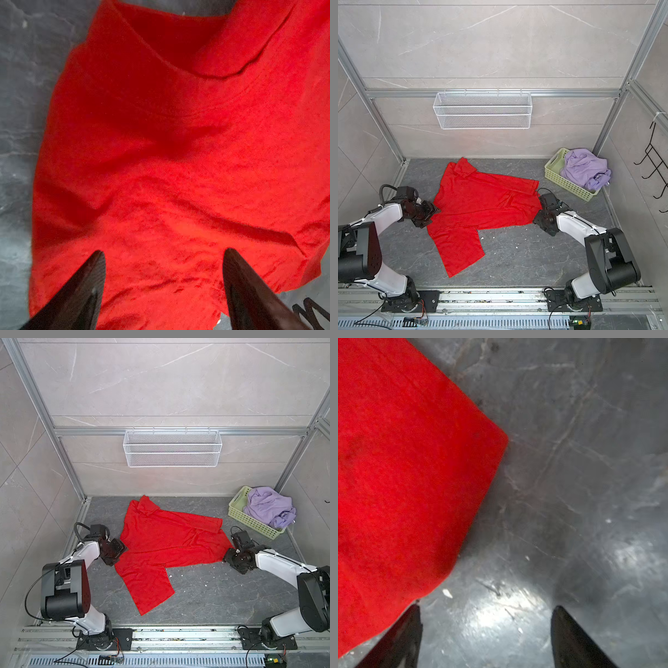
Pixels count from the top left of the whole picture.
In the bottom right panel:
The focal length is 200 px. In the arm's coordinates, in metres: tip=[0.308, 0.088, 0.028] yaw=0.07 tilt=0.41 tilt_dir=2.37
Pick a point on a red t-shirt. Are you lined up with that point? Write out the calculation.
Red t-shirt: pixel (339, 477)
Where the gripper would land: (495, 589)
Error right in the picture ≈ -0.092 m
Error up in the picture ≈ 0.059 m
Picture right, in the arm's axes = (cos(yaw), sin(yaw)) = (cos(0.07), sin(0.07)) = (0.998, 0.070)
Picture up, in the arm's axes = (-sin(yaw), cos(yaw)) = (-0.070, 0.998)
Move = error right × picture right + error up × picture up = -0.092 × (0.998, 0.070) + 0.059 × (-0.070, 0.998) = (-0.096, 0.052) m
Goal = tip + move = (0.308, 0.088) + (-0.096, 0.052) = (0.212, 0.140) m
Distance to move = √((-0.096)² + 0.052²) = 0.109 m
Lined up (within 0.02 m)? 0.109 ≥ 0.02, so no
